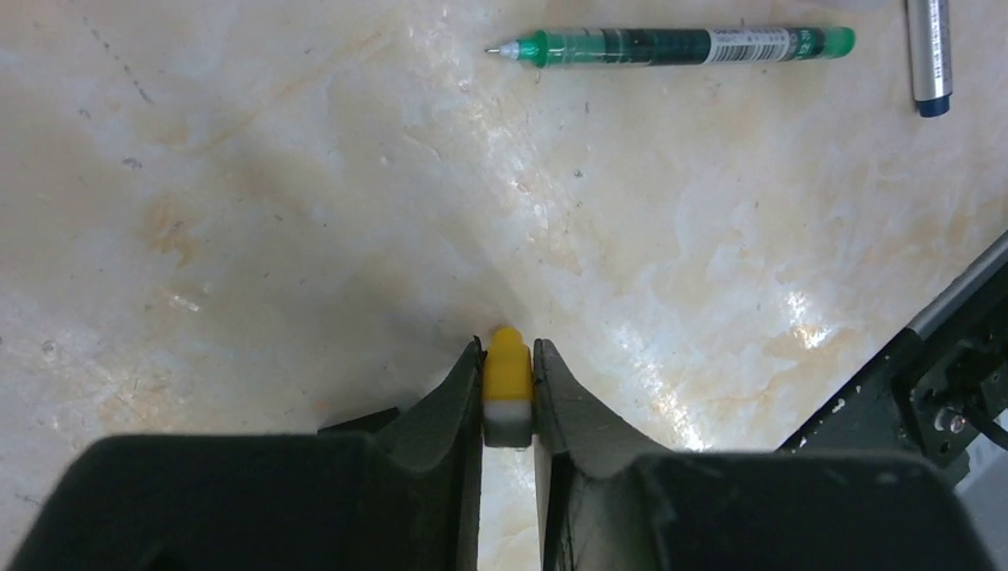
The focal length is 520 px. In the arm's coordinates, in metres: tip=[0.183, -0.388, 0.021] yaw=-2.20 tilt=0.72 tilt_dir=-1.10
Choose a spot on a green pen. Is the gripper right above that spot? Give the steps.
Green pen: pixel (603, 44)
Where the gripper would land: (503, 344)
Gap right in the picture ≈ 0.022 m
Gap up in the picture ≈ 0.083 m
Picture right, in the arm's axes = (cos(yaw), sin(yaw)) = (cos(-2.20), sin(-2.20)) = (-0.589, -0.808)
Picture up, in the arm's axes = (-sin(yaw), cos(yaw)) = (0.808, -0.589)
Move = gap right · picture right + gap up · picture up = 0.022 · (-0.589, -0.808) + 0.083 · (0.808, -0.589) = (0.054, -0.067) m
Goal = tip + move = (0.183, -0.388) + (0.054, -0.067) = (0.237, -0.455) m
Distance to move = √(0.054² + (-0.067)²) = 0.086 m
Lined up (within 0.02 m)? 0.086 ≥ 0.02, so no
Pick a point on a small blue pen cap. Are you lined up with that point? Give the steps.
Small blue pen cap: pixel (932, 107)
Where the gripper would land: (503, 344)
Gap right in the picture ≈ 0.165 m
Gap up in the picture ≈ 0.074 m
Picture right, in the arm's axes = (cos(yaw), sin(yaw)) = (cos(-2.20), sin(-2.20)) = (-0.589, -0.808)
Picture up, in the arm's axes = (-sin(yaw), cos(yaw)) = (0.808, -0.589)
Move = gap right · picture right + gap up · picture up = 0.165 · (-0.589, -0.808) + 0.074 · (0.808, -0.589) = (-0.037, -0.177) m
Goal = tip + move = (0.183, -0.388) + (-0.037, -0.177) = (0.146, -0.565) m
Distance to move = √((-0.037)² + (-0.177)²) = 0.181 m
Lined up (within 0.02 m)? 0.181 ≥ 0.02, so no
